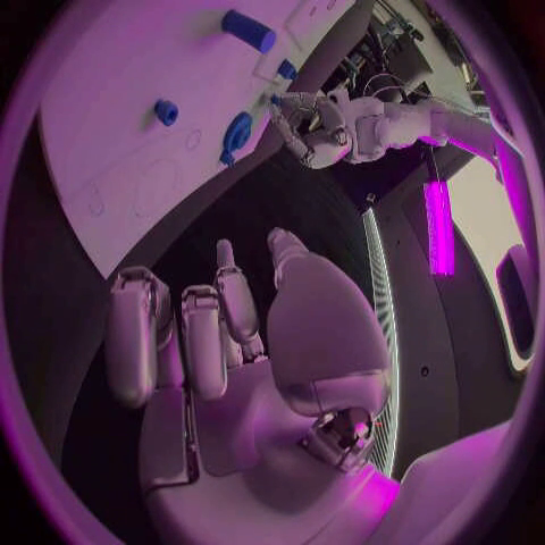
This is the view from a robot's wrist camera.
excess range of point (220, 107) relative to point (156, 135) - 4.9 centimetres
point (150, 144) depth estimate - 9.1 centimetres
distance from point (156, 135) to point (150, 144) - 0.8 centimetres
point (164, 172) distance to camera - 13.1 centimetres
